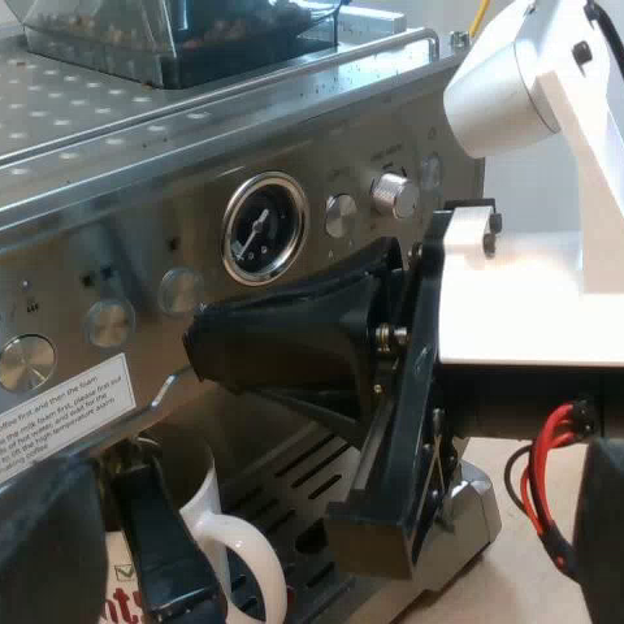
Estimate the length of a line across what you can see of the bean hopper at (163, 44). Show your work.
Real size ≈ 15.5 cm
Opposite edges: (29, 44), (334, 44)
Apparent size = 334 - 29 = 305 px
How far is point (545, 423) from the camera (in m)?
0.21
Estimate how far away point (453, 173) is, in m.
0.38
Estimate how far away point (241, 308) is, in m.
0.26
